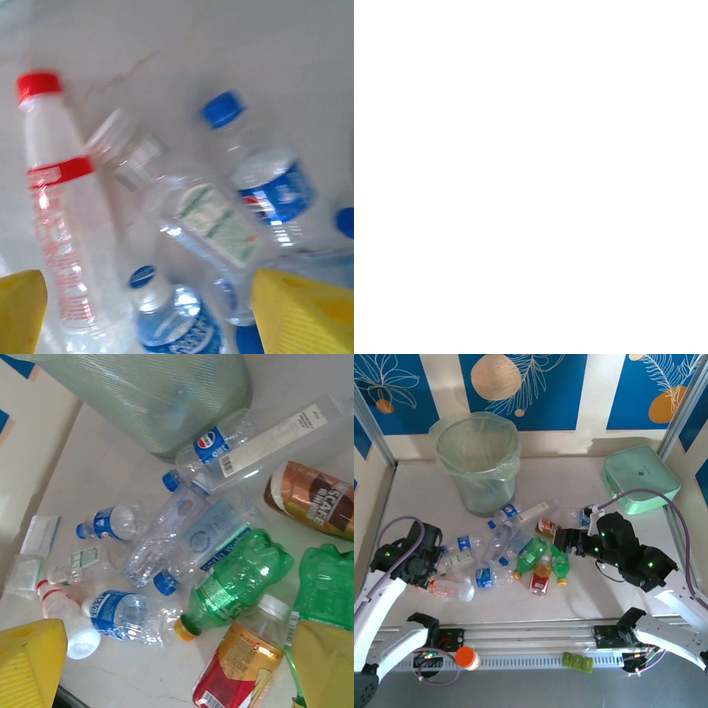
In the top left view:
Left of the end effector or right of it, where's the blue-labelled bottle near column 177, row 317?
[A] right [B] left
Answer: A
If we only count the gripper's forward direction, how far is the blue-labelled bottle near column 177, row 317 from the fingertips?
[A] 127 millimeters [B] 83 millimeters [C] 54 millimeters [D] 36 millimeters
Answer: B
